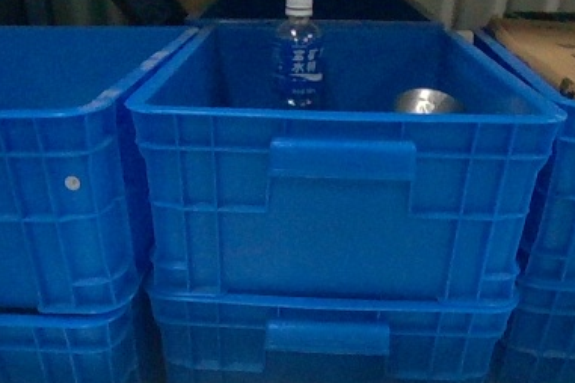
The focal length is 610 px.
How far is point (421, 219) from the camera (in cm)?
46.7
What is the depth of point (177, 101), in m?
0.55
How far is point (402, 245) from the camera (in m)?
0.48
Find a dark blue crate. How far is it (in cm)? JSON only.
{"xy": [347, 199], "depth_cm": 45.8}
